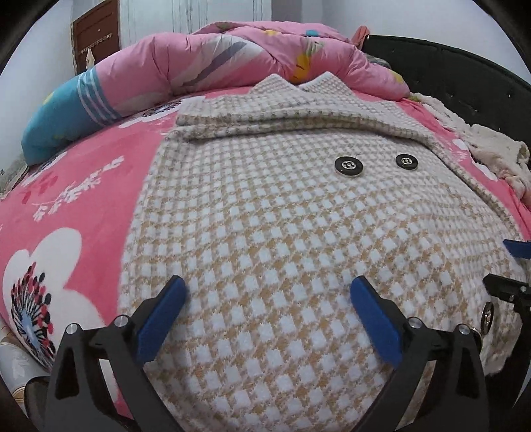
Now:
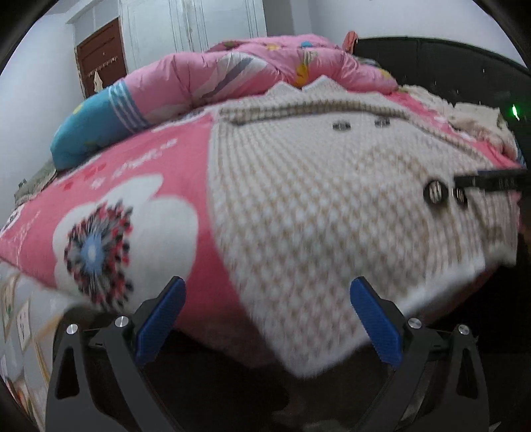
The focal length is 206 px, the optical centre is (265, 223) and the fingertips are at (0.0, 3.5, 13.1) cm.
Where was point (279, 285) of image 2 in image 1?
out of view
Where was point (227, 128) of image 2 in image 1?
[177, 151]
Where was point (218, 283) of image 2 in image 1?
out of view
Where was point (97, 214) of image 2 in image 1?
[27, 282]
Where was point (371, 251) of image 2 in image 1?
out of view
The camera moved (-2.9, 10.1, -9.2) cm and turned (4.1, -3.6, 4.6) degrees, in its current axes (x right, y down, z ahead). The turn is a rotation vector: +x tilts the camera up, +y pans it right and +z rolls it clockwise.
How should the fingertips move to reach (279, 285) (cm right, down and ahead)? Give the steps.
Match in image 1: out of view, so can't triangulate
Depth by eye ≈ 14.2 cm
Right of the camera = (x − centre x) × depth ÷ focal length = (279 − 265) × 14.2 ÷ 206 = 1.0 cm
Down from the camera = (y − centre y) × depth ÷ focal length = (285 − 223) × 14.2 ÷ 206 = 4.3 cm
Offset = (right, down, depth) − fingertips = (1.0, 4.3, 14.2) − (0.0, 3.5, 13.1) = (1.0, 0.8, 1.1) cm
If I closed now, would that point be between the fingertips? maybe
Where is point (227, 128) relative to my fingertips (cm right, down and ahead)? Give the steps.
Match in image 1: (177, 151)
Lens distortion: too large to triangulate
Depth by eye ≈ 30.2 cm
Right of the camera ≈ -6.2 cm
Down from the camera ≈ -15.3 cm
Offset = (right, down, depth) − fingertips = (-6.2, -15.3, 30.2) − (0.0, 3.5, 13.1) = (-6.2, -18.8, 17.1) cm
If I closed now, would that point be between the fingertips? no
